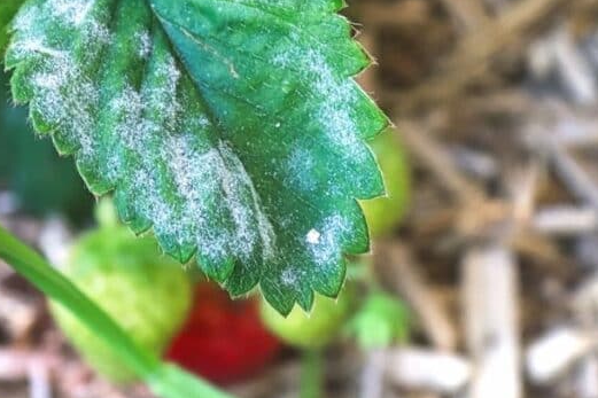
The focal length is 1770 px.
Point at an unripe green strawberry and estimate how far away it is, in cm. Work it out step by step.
Location: (124, 295)
Edge pixels: (123, 226), (125, 382)
Apparent span = √((125 - 123)² + (382 - 226)²) = 156 px
Actual span ≈ 2.3 cm
Depth = focal length × actual span / apparent span = 1770 × 2.3 / 156 = 26.1 cm
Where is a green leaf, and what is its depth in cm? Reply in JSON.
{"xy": [210, 93], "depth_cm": 21.6}
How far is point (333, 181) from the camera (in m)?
0.210
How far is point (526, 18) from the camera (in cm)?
31.5
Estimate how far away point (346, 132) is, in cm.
20.9
